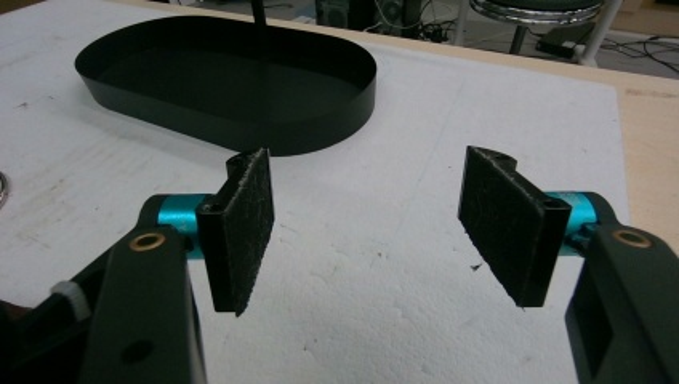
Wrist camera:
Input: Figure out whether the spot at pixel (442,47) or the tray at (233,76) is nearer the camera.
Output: tray at (233,76)
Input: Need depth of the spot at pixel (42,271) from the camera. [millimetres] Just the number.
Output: 192
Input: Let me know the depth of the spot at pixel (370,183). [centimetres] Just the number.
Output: 23.2
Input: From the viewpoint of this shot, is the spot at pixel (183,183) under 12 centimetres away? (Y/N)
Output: N
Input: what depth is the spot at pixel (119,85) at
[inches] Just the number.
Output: 13.5
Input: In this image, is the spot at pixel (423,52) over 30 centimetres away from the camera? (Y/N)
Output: Y
